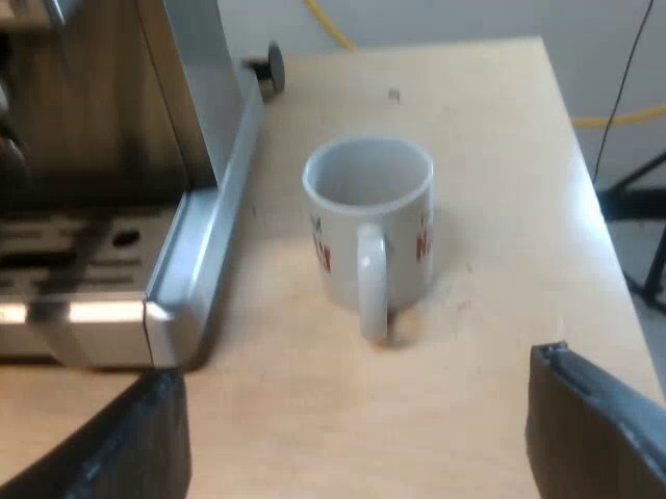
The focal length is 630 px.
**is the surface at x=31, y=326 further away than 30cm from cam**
Yes

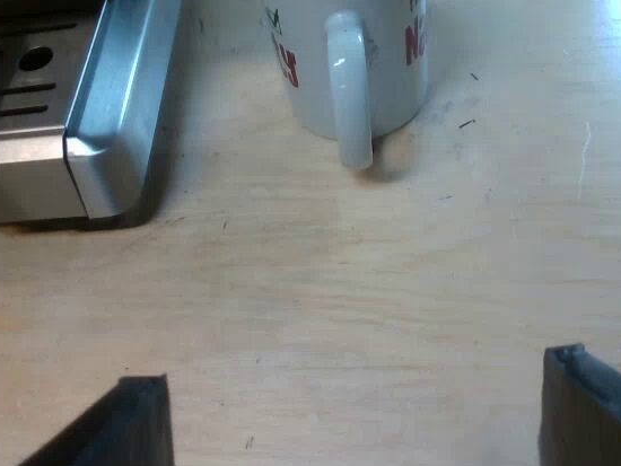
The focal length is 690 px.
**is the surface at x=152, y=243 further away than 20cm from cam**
Yes

